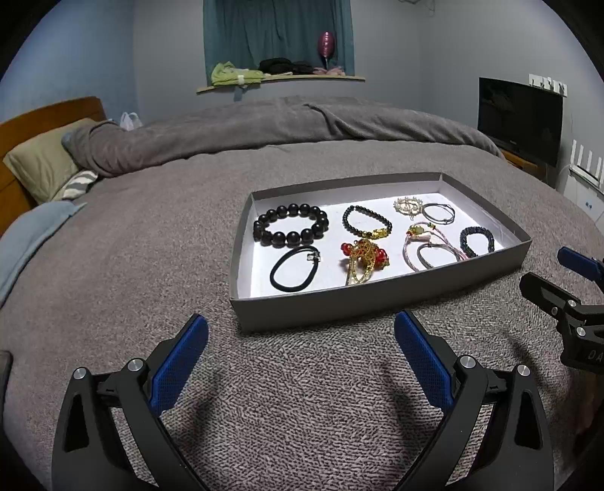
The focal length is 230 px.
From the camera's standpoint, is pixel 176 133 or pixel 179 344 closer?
pixel 179 344

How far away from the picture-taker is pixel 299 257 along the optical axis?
225mm

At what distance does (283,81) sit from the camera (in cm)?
176.5

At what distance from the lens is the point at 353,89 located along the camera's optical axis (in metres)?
1.874

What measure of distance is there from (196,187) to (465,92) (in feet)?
6.779

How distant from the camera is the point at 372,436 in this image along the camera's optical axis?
0.296ft

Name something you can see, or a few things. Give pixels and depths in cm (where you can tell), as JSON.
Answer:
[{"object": "dark blue bracelet", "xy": [478, 242]}, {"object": "shallow grey box", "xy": [378, 298], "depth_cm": 14.8}, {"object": "thin dark bead bracelet", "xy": [366, 223]}, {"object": "TV", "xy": [517, 117]}, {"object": "grey bedspread", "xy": [132, 264], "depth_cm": 23.3}, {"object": "rolled grey duvet", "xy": [264, 128], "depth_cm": 65.2}]

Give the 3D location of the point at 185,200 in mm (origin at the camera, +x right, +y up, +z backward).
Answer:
(-211, 89, -377)

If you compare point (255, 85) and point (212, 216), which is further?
point (255, 85)

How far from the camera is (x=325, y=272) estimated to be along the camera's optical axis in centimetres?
20.6

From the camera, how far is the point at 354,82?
183.1 centimetres

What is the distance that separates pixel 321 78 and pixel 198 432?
2.447 metres

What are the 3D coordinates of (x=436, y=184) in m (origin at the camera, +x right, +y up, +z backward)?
(0.210, 0.101, -0.309)

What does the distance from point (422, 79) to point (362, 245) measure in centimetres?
270.7

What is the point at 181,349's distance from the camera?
0.079m

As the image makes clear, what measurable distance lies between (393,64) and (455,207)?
8.017 feet

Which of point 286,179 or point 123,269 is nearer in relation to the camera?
point 123,269

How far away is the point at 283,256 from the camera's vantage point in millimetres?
225
